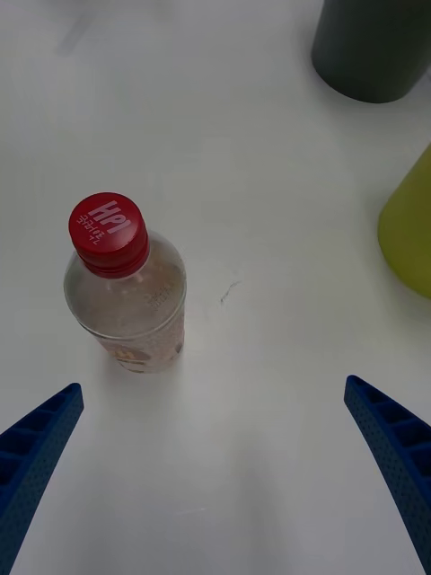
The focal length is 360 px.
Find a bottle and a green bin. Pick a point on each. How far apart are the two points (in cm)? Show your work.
Bottle: pixel (125, 286), depth ≈ 16.5 cm
Green bin: pixel (408, 228), depth ≈ 35.4 cm
Offset in the image plane ≈ 24.6 cm
Depth offset = 35.4 - 16.5 = 18.9 cm
Straight-line distance = √(offset in the image plane² + depth offset²) = √(24.6² + 18.9²) = 31.0 cm
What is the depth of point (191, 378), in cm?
32.5
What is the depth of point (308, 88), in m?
0.478
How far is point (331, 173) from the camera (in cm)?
42.8
